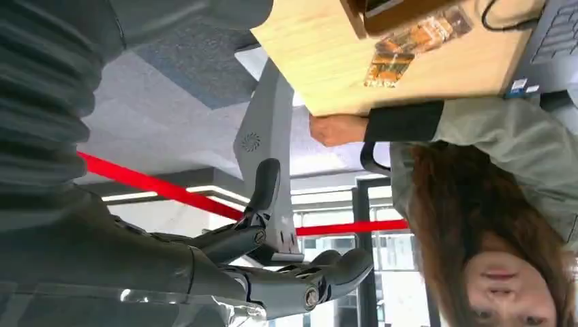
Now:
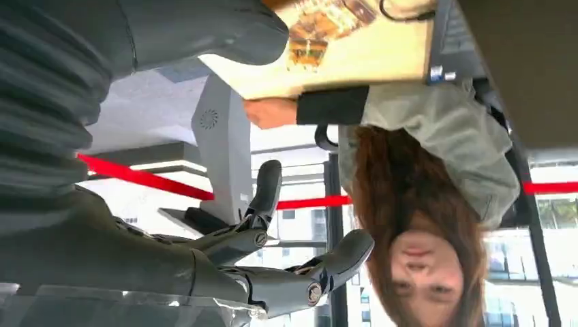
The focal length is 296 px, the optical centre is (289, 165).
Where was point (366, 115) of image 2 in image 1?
[440, 131]
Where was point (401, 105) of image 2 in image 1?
[478, 119]
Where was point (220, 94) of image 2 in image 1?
[264, 117]
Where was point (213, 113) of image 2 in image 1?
[255, 136]
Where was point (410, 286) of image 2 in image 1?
[494, 314]
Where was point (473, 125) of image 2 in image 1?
[557, 139]
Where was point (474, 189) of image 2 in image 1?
[554, 209]
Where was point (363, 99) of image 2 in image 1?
[438, 114]
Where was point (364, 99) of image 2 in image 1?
[439, 114]
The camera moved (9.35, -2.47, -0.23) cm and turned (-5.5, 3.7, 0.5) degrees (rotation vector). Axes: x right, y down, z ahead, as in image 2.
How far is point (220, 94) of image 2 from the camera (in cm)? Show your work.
Match in image 1: (264, 117)
Lens distortion: small
Without the rotation = (264, 117) rotated by (5.5, -3.7, -0.5) degrees = (243, 87)
Shift in x = 243 - 220 = 23 px
Pixels from centre = 243 - 289 = -46 px
Depth = (focal length × move right - pixels from centre × move ahead) / shift = (296 × 9.35 - (-46) × (-0.23)) / 23 = (2767.6 - 10.58) / 23 = 2757.02 / 23 = 119.9 cm
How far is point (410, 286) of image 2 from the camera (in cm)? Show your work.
Match in image 1: (494, 314)
Lens distortion: small
Without the rotation = (494, 314) rotated by (5.5, -3.7, -0.5) degrees = (460, 273)
Shift in x = 460 - 410 = 50 px
Pixels from centre = 460 - 289 = 171 px
Depth = (focal length × move right - pixels from centre × move ahead) / shift = (296 × 9.35 - 171 × (-0.23)) / 50 = (2767.6 - (-39.33)) / 50 = 2806.93 / 50 = 56.1 cm
